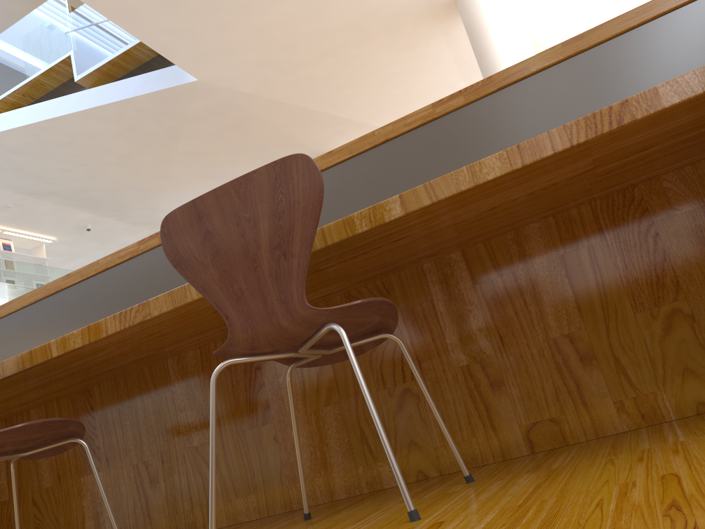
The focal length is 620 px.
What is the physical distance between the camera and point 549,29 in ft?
18.8

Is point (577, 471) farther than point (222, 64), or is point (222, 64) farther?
point (222, 64)

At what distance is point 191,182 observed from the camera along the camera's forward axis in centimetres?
876

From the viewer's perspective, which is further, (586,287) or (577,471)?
(586,287)

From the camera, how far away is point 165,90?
5.88 m

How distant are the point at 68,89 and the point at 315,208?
6659 mm

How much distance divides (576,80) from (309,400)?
1.17 metres

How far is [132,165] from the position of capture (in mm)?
7975

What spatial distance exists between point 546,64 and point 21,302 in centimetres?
212

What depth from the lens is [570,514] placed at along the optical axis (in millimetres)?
717

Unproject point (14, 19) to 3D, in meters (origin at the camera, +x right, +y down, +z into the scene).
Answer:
(-4.82, -3.48, 8.85)

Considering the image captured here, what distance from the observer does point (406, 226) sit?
1.39 m

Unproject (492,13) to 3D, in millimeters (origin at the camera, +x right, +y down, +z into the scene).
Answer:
(1084, -1937, 4801)

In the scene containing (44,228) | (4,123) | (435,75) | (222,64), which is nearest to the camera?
(222,64)

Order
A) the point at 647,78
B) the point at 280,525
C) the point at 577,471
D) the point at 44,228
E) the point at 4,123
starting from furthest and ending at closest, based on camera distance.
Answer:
the point at 44,228 → the point at 4,123 → the point at 647,78 → the point at 280,525 → the point at 577,471

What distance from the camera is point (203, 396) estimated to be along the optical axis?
6.56 ft

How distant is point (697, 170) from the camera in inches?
58.8

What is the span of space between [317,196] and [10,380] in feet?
3.95

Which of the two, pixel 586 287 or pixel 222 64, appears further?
pixel 222 64

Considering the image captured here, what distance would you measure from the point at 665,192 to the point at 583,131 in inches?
18.7

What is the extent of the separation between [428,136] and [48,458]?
1754 millimetres

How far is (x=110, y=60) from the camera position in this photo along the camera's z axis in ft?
20.4

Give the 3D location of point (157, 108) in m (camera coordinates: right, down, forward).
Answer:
(-1.97, -1.57, 6.27)
